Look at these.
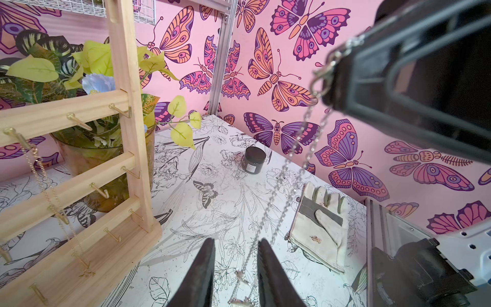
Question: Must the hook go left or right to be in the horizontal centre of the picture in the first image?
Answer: Right

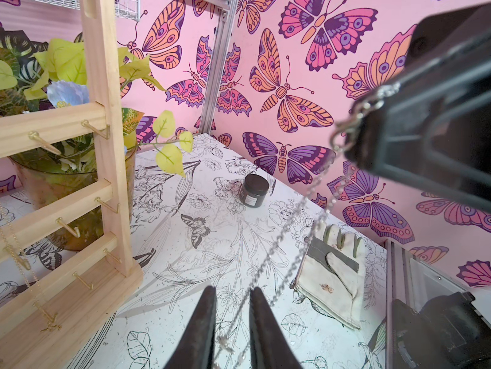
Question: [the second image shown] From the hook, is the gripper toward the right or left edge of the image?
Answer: Right

